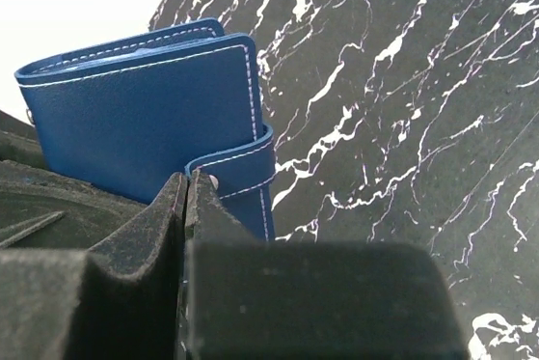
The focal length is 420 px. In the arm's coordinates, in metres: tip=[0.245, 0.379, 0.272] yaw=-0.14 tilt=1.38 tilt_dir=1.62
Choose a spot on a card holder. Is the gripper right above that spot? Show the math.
Card holder: at (142, 101)
Going straight down, the gripper lands at: (420, 255)
Offset right in the picture ≈ 0.006 m (as if seen from straight overhead; perspective puts the point's pixel left of the landing spot)
Offset up in the picture ≈ 0.019 m
Picture right, in the arm's axes = (cos(yaw), sin(yaw)) = (cos(-0.14), sin(-0.14)) = (0.990, -0.140)
Picture up, in the arm's axes = (-sin(yaw), cos(yaw)) = (0.140, 0.990)
Move = offset right · picture right + offset up · picture up = 0.006 · (0.990, -0.140) + 0.019 · (0.140, 0.990) = (0.009, 0.018) m
New position = tip + move = (0.245, 0.379) + (0.009, 0.018) = (0.254, 0.397) m
Length of the move = √(0.009² + 0.018²) = 0.02012 m
Lined up (within 0.02 m)? 0.02012 ≥ 0.02, so no
